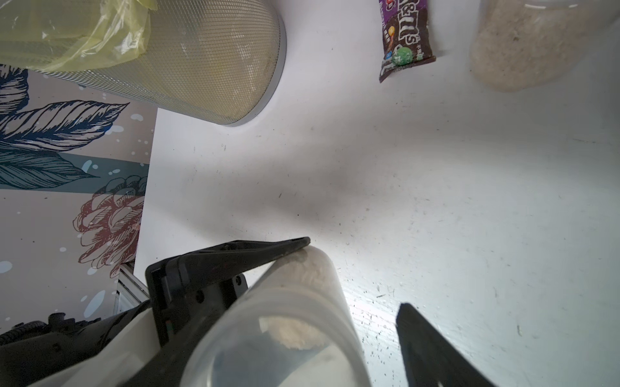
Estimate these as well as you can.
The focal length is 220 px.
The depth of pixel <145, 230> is 55.7 cm.
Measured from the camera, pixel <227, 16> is 26.1 cm away.
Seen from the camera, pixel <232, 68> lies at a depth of 29.7 cm.
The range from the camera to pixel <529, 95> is 20.1 cm.
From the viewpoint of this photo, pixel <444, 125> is 23.5 cm away.
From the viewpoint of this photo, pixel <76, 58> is 18.9 cm away.
